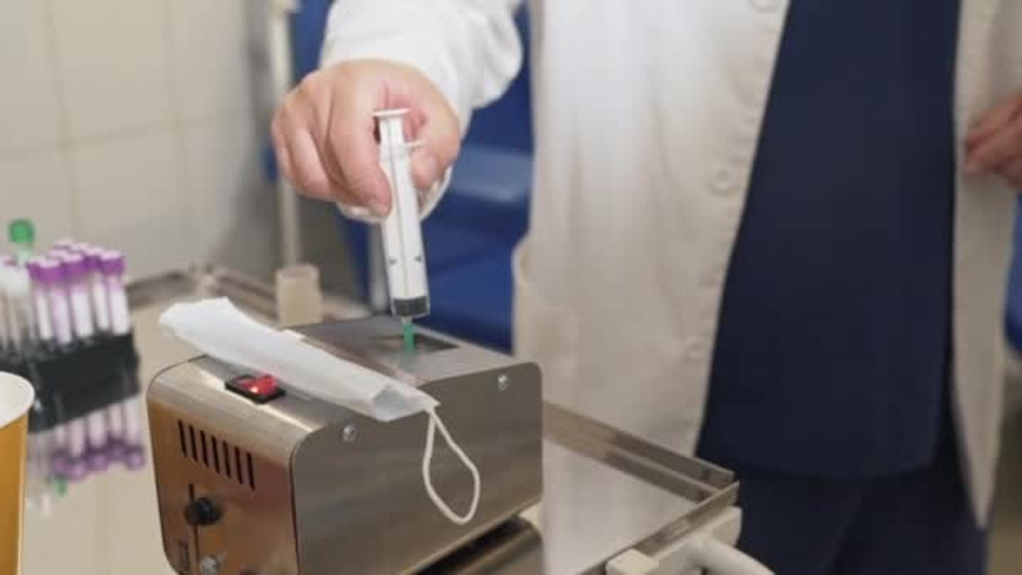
Measure longest side of the face mask at (315,375).
17.8 cm

I want to know how far the face mask at (315,375) is from the camera.
87.4 cm

Check whether the width of the mask ear loop at (459,456) is under 4 cm.
Yes

How wide is the syringe at (402,226) where the fingers would close on it?
2.1 cm

Where along the depth axis is the mask ear loop at (459,456), counting from the camera?
92.1 cm

